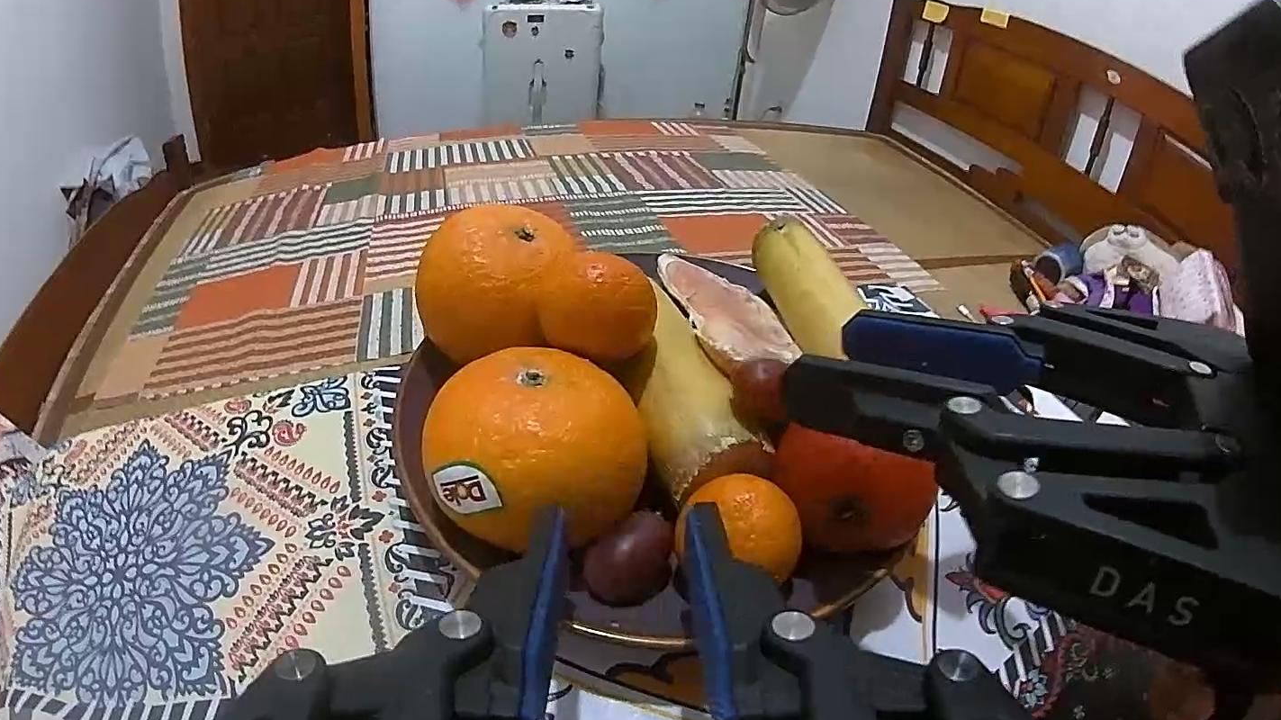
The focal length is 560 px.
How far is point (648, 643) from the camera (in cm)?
12.2
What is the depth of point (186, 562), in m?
0.144
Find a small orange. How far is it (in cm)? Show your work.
Location: (595, 301)
Edges: (538, 306), (656, 306)
Size in the image = 656 - 538 = 118 px
Actual size ≈ 3.6 cm
Depth = focal length · actual size / size in the image = 560 · 3.6 / 118 = 17.1 cm
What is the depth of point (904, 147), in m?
1.371
